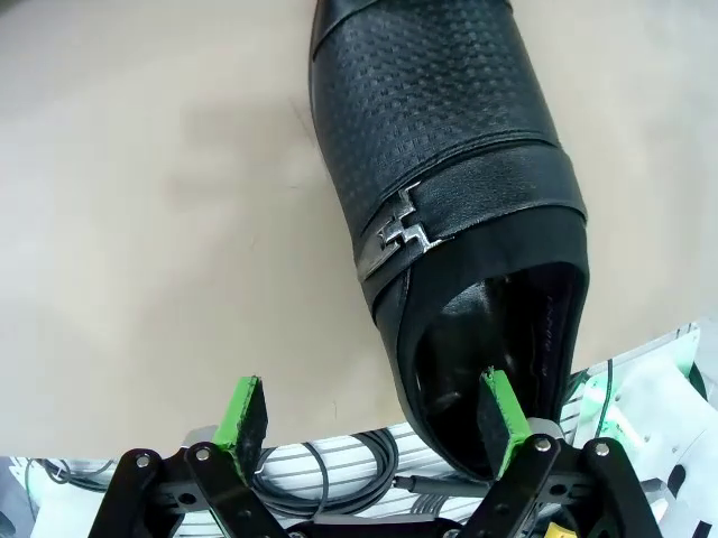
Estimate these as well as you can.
please estimate depth for the metal-buckled strap at <449, 168>
Options: 120 millimetres | 68 millimetres
120 millimetres
Give the depth of the point at <17, 326> relative to the camera.
Options: 192 millimetres | 345 millimetres
192 millimetres
How far are the point at <664, 368> and the metal-buckled strap at <449, 168> from each other?
Options: 349 millimetres | 528 millimetres | 230 millimetres
528 millimetres
